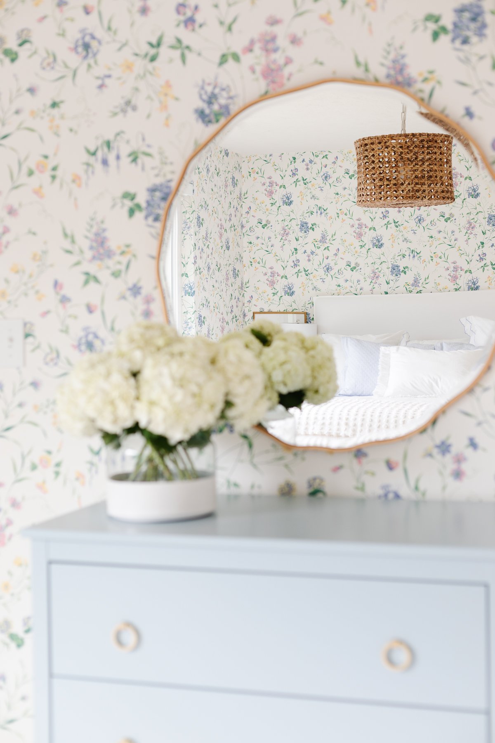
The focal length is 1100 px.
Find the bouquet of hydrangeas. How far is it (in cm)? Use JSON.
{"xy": [191, 390], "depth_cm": 172.2}
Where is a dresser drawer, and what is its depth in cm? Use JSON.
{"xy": [273, 632], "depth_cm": 171.2}
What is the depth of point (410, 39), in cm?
196.4
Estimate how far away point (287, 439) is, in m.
2.052
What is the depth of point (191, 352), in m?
1.758
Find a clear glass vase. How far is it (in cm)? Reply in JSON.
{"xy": [158, 460], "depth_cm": 184.0}
